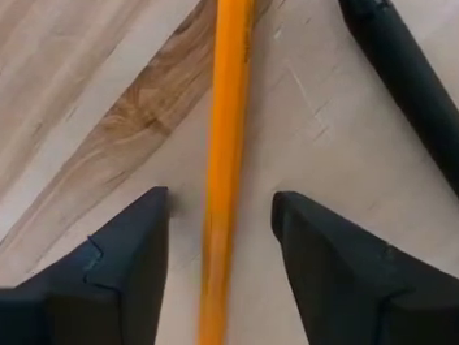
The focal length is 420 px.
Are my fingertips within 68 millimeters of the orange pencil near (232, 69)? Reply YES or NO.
YES
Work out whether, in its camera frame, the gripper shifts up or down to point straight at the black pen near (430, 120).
Up in the wrist-cam view.
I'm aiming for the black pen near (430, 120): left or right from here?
Right.
